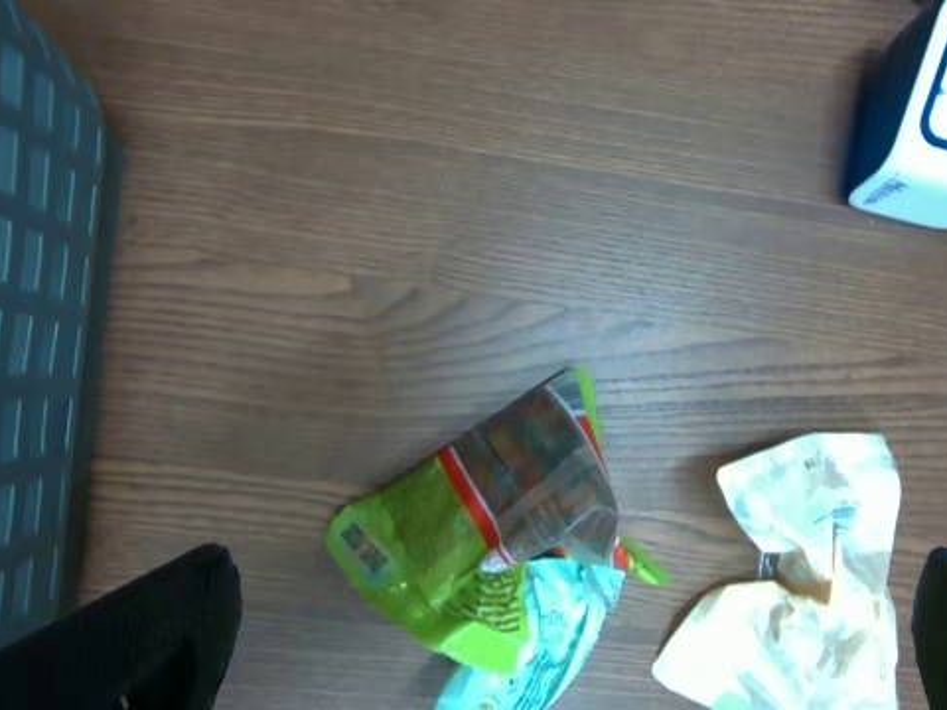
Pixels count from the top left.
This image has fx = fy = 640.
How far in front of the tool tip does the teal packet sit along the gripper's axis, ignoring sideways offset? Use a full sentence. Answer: For the fingertips to be even with the teal packet, the arm must advance 18.1 cm.
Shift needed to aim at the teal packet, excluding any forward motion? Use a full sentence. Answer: The in-plane displacement between the gripper axis and the teal packet amounts to 0.2 cm to the right and 19.0 cm down.
